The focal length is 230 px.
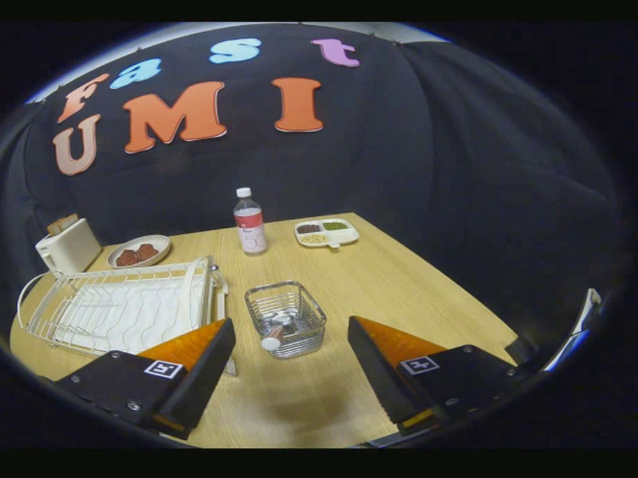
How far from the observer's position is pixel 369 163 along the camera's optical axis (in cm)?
76.5

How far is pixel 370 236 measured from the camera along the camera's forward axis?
62.3cm

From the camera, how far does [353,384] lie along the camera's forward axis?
0.767 ft

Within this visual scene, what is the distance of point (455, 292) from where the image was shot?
1.218ft

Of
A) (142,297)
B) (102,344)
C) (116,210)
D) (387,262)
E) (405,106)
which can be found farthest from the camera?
(405,106)

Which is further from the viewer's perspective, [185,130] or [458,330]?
[185,130]

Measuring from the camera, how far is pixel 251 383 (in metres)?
0.224

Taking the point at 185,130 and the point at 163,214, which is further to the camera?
the point at 163,214

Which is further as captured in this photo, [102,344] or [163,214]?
[163,214]

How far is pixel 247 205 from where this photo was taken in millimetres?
464

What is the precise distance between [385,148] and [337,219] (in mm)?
374

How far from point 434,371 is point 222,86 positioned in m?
0.826

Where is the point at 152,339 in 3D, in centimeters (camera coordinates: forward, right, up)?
(25.6, -25.7, -18.6)

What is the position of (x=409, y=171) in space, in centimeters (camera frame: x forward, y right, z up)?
(81.4, 36.4, 30.2)

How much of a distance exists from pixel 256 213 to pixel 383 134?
0.584 m

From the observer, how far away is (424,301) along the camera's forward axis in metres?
0.363

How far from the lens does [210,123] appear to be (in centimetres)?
56.5

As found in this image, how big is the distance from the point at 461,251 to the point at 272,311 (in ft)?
2.659

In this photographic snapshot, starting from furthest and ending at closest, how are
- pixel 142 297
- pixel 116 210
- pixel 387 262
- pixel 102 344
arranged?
pixel 116 210
pixel 387 262
pixel 142 297
pixel 102 344

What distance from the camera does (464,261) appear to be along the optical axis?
79.0 cm

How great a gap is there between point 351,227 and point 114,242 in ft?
2.873

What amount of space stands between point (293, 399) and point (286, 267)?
321mm

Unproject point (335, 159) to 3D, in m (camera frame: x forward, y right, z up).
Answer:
(0.730, 0.062, 0.308)
